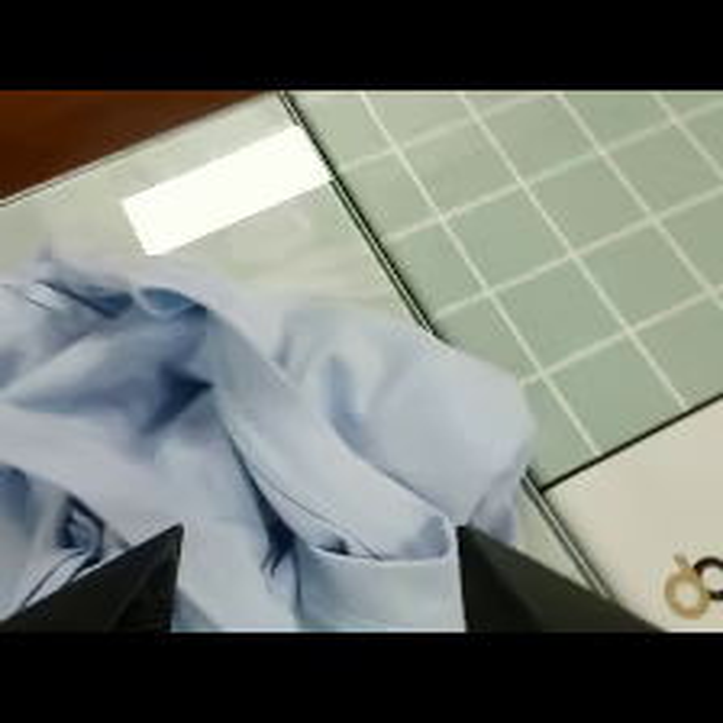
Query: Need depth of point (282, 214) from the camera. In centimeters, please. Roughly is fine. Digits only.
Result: 40
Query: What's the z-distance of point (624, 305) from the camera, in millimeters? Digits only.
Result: 376
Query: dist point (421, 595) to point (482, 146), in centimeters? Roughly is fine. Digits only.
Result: 25
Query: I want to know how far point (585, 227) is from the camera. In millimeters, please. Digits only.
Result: 393
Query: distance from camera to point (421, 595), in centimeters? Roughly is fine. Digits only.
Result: 31
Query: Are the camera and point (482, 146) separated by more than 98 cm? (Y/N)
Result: N.
